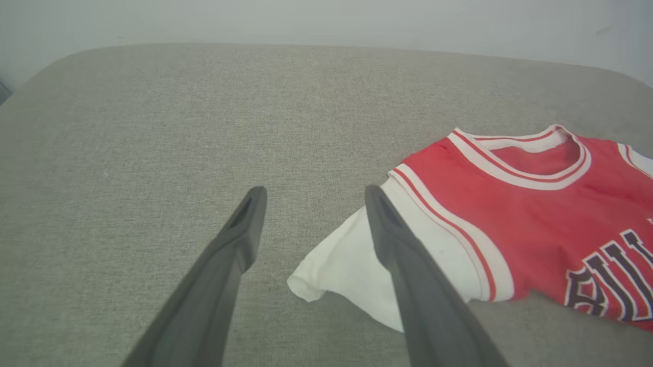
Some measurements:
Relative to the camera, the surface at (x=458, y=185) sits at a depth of twenty-one centimetres.
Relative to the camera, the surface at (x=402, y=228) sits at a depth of eight centimetres.
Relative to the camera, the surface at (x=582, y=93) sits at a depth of thirty-six centimetres.
